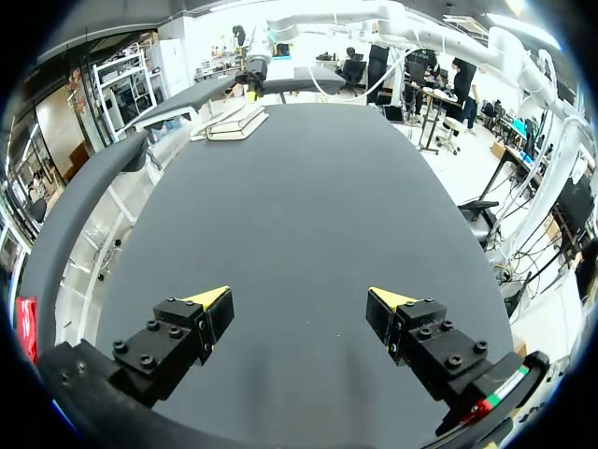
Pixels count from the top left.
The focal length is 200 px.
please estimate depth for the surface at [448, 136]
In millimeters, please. Roughly 2047 mm from the viewpoint.
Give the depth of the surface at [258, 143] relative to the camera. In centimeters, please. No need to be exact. Roughly 50 cm from the viewpoint.
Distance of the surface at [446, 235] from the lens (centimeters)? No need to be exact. The camera is 28 cm from the surface at [446, 235].
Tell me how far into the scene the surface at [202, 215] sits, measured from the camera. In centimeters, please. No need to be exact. About 33 cm from the camera.
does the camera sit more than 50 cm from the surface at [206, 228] no
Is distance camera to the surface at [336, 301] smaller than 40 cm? yes
